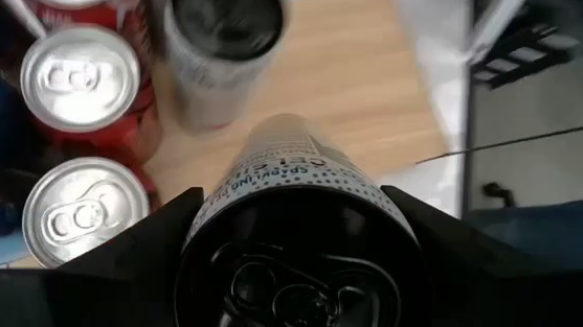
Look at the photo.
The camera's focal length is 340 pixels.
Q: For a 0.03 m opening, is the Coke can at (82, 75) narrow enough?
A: no
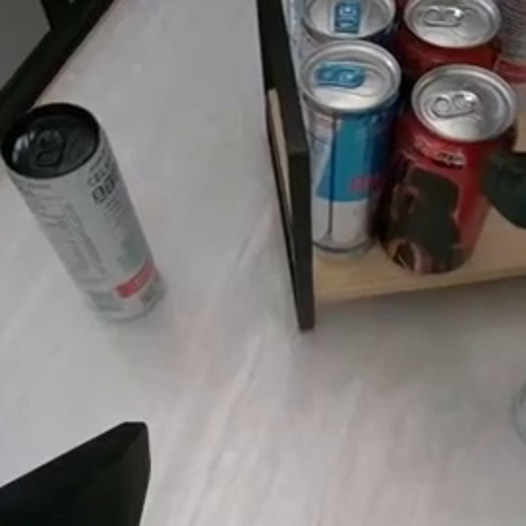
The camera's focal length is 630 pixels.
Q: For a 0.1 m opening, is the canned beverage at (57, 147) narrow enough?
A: yes
